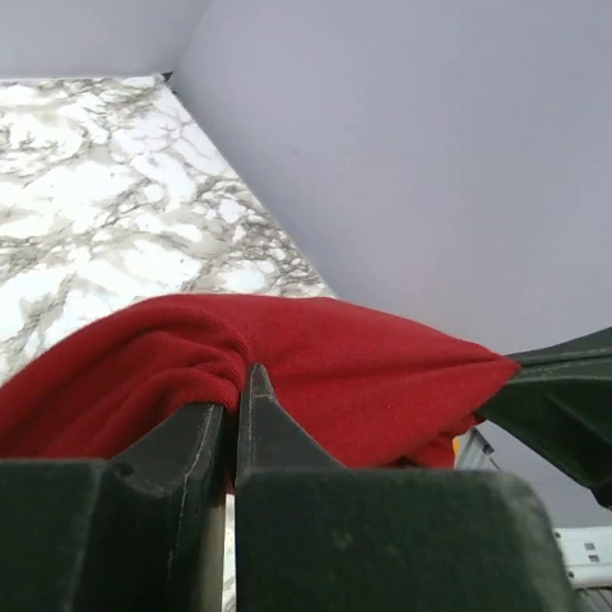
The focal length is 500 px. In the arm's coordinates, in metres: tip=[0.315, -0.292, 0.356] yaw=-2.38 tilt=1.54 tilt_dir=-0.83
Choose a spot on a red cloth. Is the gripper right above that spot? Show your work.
Red cloth: pixel (380, 388)
Going straight down, the gripper lands at: (8, 567)
Offset right in the image ≈ 0.060 m
Offset up in the image ≈ 0.012 m
Image right, in the arm's axes = (cos(yaw), sin(yaw)) = (cos(-2.38), sin(-2.38)) = (-0.724, -0.690)
Image up, in the arm's axes = (-sin(yaw), cos(yaw)) = (0.690, -0.724)
Move = offset right × image right + offset up × image up = 0.060 × (-0.724, -0.690) + 0.012 × (0.690, -0.724) = (-0.035, -0.050) m
New position = tip + move = (0.315, -0.292) + (-0.035, -0.050) = (0.280, -0.342) m
Distance to move = √((-0.035)² + (-0.050)²) = 0.061 m
Lined up (within 0.02 m)? 0.061 ≥ 0.02, so no
